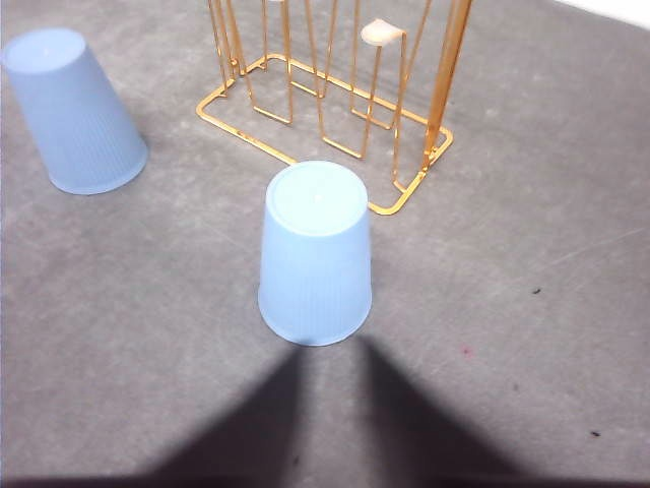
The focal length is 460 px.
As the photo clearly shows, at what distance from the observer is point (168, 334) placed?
317 millimetres

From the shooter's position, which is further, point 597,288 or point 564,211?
point 564,211

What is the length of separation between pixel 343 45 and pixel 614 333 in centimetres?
40.8

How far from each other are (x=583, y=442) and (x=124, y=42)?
579 millimetres

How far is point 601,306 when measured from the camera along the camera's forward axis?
34.4 cm

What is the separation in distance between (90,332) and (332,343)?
0.543 ft

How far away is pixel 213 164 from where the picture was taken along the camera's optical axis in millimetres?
417

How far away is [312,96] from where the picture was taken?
481 mm

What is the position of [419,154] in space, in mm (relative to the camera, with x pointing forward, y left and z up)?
(433, -81, 84)

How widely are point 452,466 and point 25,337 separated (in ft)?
1.093

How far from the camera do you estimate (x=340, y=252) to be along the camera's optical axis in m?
0.255

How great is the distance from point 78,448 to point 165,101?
1.079 feet

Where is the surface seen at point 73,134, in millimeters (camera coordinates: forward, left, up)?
(351, 197, 82)

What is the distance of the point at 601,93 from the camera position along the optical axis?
19.71 inches

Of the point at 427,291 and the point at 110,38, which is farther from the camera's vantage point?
the point at 110,38

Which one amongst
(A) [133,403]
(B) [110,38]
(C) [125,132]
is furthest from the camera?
(B) [110,38]

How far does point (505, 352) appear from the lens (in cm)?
32.0

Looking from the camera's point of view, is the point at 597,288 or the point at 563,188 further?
the point at 563,188

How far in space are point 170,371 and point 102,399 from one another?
42 mm

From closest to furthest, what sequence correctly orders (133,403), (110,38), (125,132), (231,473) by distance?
1. (231,473)
2. (133,403)
3. (125,132)
4. (110,38)

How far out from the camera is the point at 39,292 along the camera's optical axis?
333mm

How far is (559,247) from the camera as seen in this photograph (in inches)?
14.76

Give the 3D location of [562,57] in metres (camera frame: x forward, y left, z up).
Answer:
(0.539, -0.267, 0.216)
